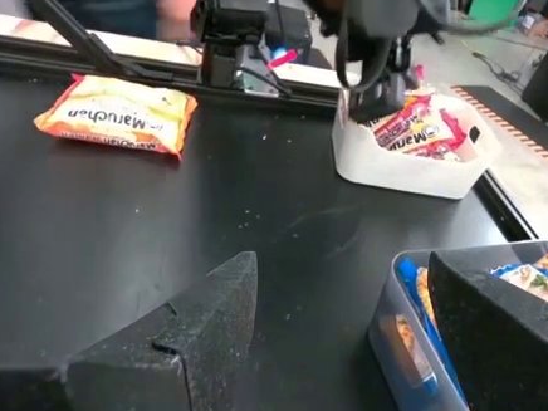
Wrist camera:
Seen from the camera, the spot at <479, 161> lies at a depth of forty-seven centimetres.
Going straight from the spot at <21, 253> to the spot at <87, 145> covers sixteen centimetres.
The z-distance from the camera to the spot at <290, 367> is thirty-one centimetres.
Between the spot at <363, 263> and the spot at <449, 64>, the one closer to the camera is the spot at <363, 263>.
Weighing the spot at <87, 145> against the spot at <21, 253> for camera distance, the nearer is the spot at <21, 253>.
Along the camera's viewing axis, the spot at <231, 169> is forty-eight centimetres out.
Between the spot at <231, 169> and the spot at <479, 161>, the distance is thirty centimetres.
